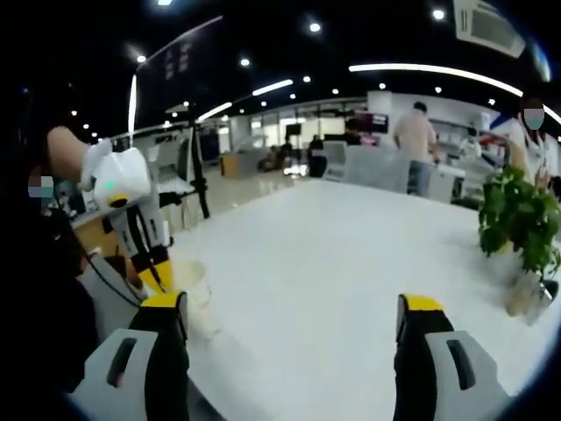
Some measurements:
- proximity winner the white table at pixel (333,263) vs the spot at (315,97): the white table at pixel (333,263)
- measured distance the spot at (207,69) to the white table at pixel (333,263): 4.4 m
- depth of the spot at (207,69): 2.8 m
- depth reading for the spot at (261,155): 5.1 m
